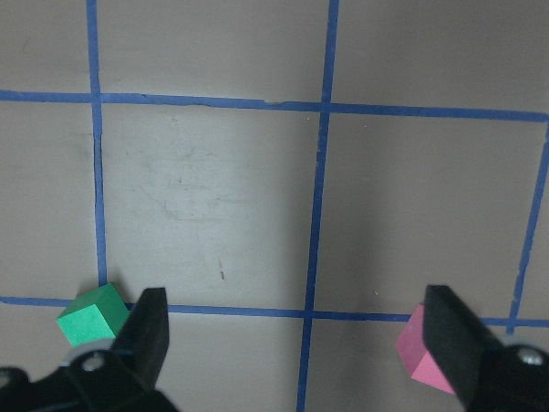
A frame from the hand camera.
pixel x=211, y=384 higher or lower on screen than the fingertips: Lower.
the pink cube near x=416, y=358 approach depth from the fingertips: 267 millimetres.
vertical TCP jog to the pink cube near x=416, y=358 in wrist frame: Down by 199 millimetres.
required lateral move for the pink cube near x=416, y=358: Right.
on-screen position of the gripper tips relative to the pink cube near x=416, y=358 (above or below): Above.
